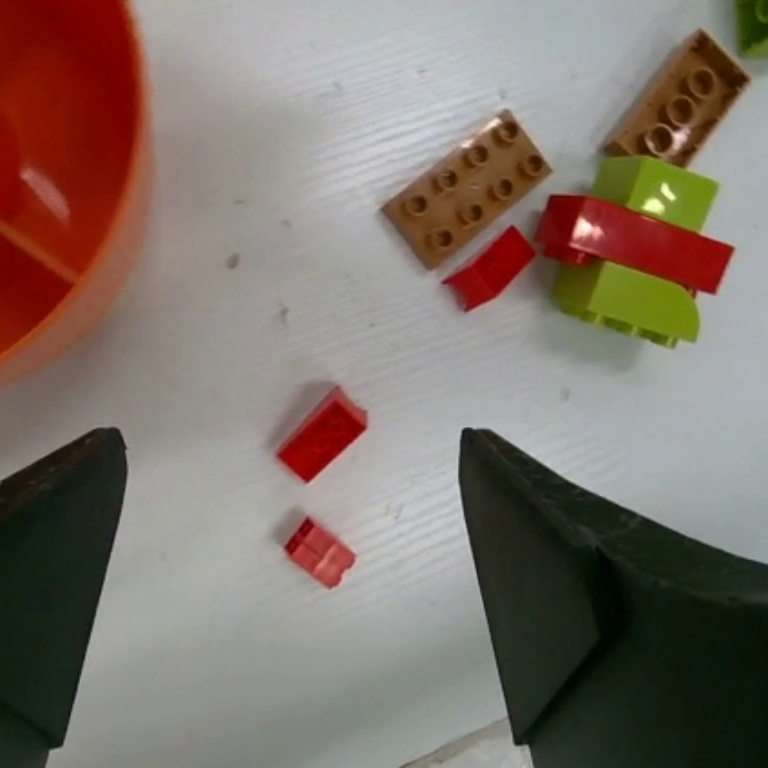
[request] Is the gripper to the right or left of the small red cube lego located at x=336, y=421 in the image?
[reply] left
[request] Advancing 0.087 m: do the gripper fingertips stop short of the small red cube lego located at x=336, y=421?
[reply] nope
